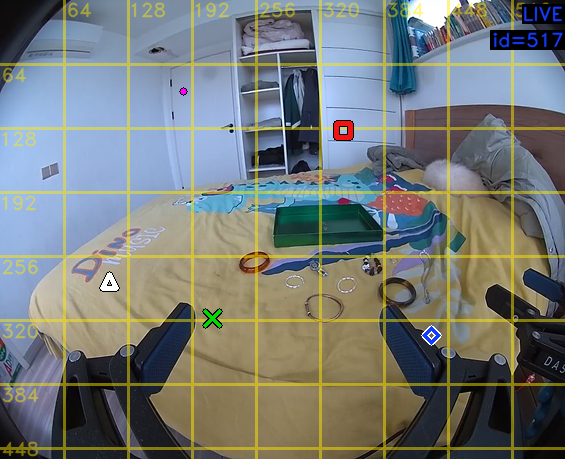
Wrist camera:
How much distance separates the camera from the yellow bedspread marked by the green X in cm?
36.8 centimeters
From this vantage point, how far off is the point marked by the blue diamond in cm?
27.9 centimeters
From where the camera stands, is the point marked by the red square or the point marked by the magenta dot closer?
The point marked by the red square
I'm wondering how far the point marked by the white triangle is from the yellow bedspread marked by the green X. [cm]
35.3 centimeters
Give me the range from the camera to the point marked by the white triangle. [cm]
43.6 centimeters
